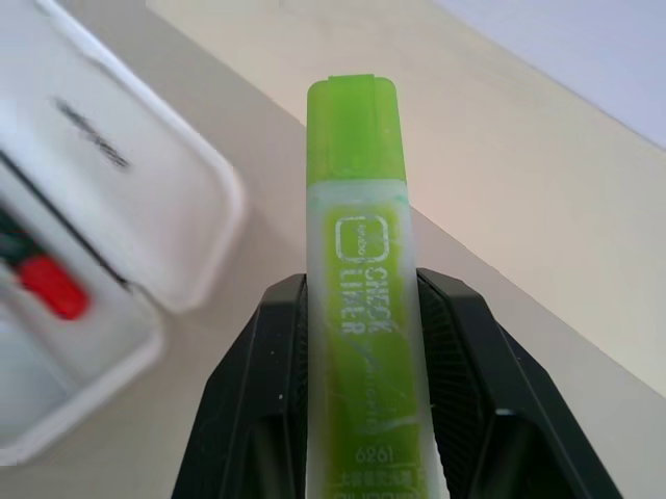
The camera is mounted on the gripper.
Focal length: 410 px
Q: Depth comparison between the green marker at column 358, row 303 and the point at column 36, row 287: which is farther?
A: The point at column 36, row 287
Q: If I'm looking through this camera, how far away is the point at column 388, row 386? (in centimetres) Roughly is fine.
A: Around 8 centimetres
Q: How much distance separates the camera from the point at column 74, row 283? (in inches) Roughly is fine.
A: Around 8 inches
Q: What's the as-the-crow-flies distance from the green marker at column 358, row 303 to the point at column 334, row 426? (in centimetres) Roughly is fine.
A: Around 2 centimetres
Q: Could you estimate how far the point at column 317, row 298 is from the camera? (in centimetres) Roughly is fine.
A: Around 8 centimetres
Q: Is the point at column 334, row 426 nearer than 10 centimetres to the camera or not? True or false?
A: True
